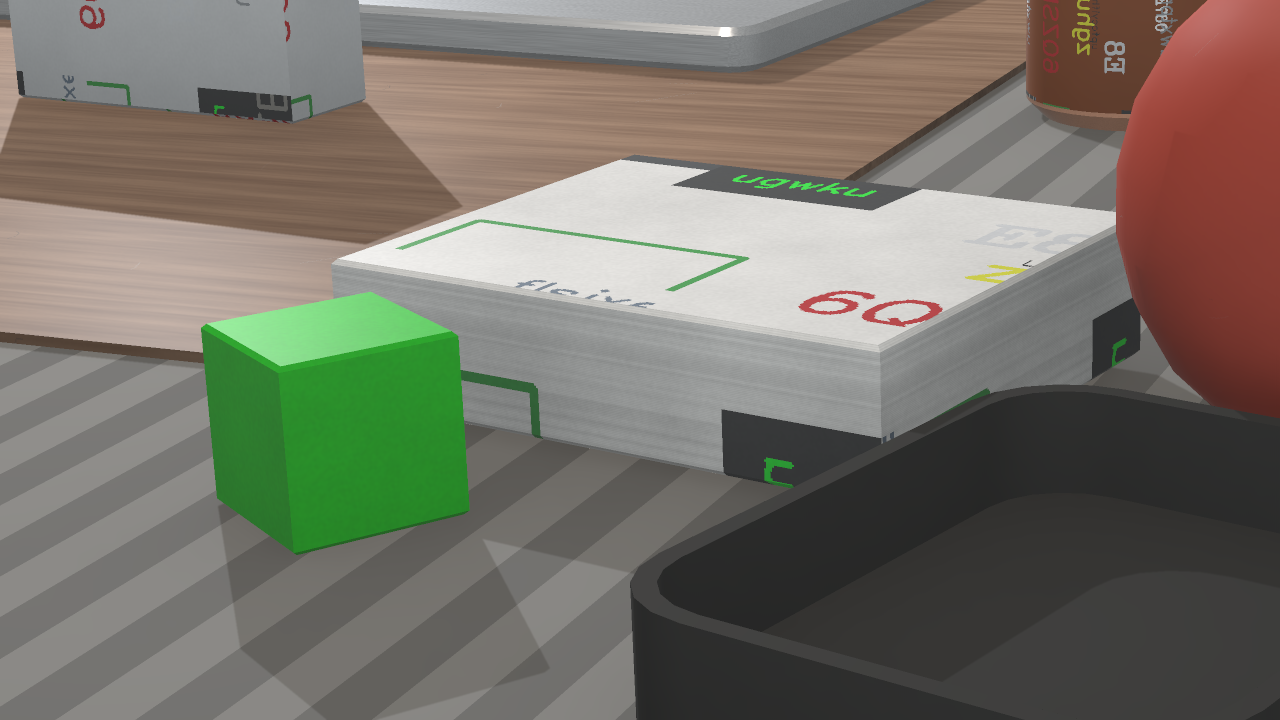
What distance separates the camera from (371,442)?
0.381 meters

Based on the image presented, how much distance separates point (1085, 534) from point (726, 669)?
8.5 cm

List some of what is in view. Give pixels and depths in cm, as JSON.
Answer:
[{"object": "box", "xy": [753, 310], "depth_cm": 39.5}]

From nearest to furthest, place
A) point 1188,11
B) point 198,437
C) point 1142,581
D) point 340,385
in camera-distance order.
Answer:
point 1142,581, point 340,385, point 198,437, point 1188,11

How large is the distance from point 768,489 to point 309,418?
0.232 ft

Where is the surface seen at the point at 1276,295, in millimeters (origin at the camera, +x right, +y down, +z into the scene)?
(87, -9, 362)

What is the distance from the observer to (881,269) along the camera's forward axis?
0.414 metres

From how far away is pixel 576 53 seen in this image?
0.715 metres

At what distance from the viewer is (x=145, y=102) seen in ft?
2.227

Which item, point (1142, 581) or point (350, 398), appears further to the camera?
point (350, 398)

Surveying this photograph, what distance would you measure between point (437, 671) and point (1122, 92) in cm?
32.2

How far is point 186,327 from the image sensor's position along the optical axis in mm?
487

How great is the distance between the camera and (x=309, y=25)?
65.5 cm

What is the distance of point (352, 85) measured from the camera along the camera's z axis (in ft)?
2.207

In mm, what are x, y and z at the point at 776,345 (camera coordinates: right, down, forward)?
(20, -2, 385)

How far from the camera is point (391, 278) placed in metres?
0.427

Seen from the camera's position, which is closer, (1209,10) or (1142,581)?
(1142,581)

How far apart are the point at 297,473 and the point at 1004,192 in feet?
0.771
